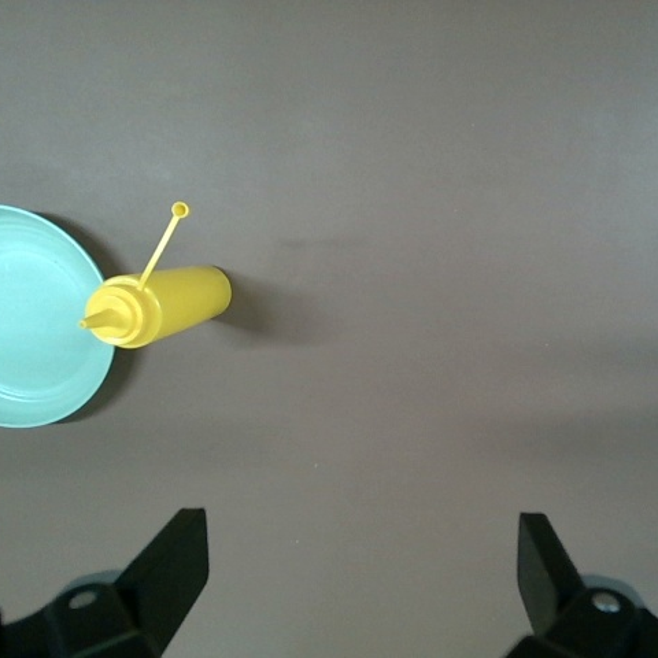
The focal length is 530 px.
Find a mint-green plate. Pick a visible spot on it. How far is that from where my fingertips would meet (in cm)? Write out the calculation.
Where the fingertips would meet: at (367, 524), depth ≈ 16.4 cm
Mint-green plate: at (32, 366), depth ≈ 48.9 cm
Forward = object depth - fingertip depth = 48.9 - 16.4 = 32.5 cm
Right of the fingertips ≈ -33.4 cm
Down from the fingertips ≈ -2.7 cm
Total distance = √(forward² + right² + down²) = √(32.5² + (-33.4)² + (-2.7)²) = 46.7 cm
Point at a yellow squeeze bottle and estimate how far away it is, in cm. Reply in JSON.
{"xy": [135, 309], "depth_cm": 33.2}
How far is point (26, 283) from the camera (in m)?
0.48
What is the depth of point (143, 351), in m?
0.49
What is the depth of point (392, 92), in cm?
44.4
